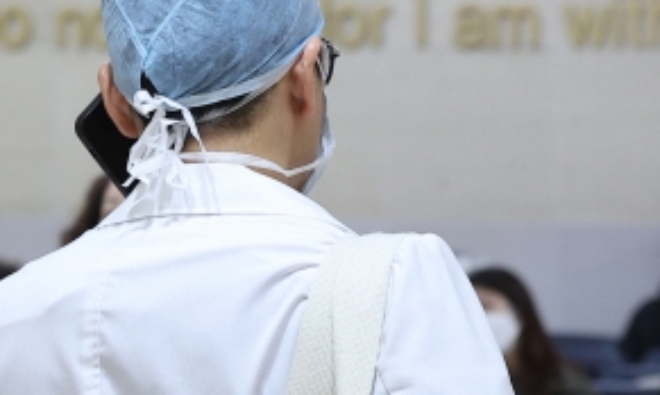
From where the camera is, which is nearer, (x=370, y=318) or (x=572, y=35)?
(x=370, y=318)

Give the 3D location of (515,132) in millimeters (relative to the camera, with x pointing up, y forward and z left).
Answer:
(343, 9633, -986)

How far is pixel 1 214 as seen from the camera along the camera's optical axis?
9997 millimetres

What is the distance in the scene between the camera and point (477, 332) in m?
1.48

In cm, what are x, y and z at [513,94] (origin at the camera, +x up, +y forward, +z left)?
(55, 963, -97)

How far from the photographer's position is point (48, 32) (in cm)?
999

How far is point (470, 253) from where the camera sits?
951 cm

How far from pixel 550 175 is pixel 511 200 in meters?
0.24

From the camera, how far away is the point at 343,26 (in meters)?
9.74

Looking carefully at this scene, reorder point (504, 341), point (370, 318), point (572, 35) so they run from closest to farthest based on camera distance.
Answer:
point (370, 318), point (504, 341), point (572, 35)

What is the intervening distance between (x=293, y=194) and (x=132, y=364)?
0.21 metres

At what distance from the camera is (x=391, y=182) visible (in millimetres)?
9737

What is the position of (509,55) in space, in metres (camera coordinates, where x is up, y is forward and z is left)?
(0.75, 9.65, -0.95)

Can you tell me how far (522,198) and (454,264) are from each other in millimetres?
8168

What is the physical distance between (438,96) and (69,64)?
2.02 metres

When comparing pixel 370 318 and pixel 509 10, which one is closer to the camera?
pixel 370 318

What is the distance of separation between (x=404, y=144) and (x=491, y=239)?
0.69 meters

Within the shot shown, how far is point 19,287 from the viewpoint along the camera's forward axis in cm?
163

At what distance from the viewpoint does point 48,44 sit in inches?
393

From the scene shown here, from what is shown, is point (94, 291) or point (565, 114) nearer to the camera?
point (94, 291)

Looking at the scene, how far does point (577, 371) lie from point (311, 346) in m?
4.60

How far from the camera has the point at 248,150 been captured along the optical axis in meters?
1.64

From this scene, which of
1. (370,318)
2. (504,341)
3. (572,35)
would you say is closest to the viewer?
(370,318)
